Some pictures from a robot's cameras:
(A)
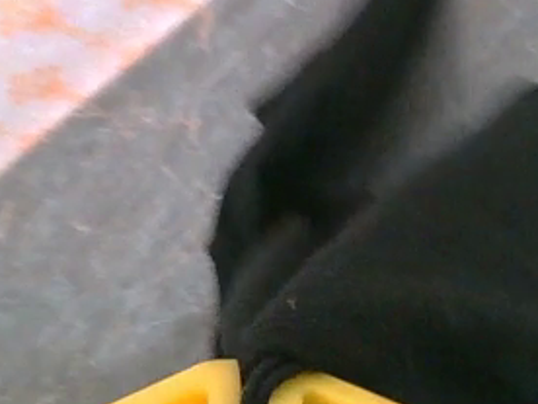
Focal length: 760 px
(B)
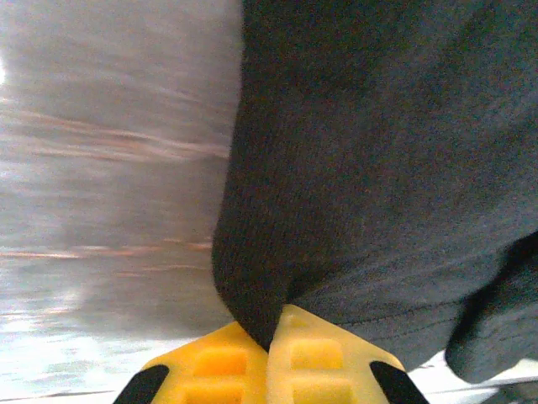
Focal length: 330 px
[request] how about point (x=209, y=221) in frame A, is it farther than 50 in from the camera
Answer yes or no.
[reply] No
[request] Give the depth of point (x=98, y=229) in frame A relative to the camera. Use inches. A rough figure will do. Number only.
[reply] 24
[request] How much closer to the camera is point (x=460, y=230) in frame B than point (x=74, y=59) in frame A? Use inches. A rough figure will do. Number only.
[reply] 20
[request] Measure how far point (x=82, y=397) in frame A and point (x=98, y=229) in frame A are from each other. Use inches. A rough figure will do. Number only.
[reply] 5
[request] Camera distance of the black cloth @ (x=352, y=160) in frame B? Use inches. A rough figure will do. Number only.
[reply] 3
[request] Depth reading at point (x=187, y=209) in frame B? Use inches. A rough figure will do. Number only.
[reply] 3
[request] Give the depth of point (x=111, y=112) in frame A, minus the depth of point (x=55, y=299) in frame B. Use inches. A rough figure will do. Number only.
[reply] 22
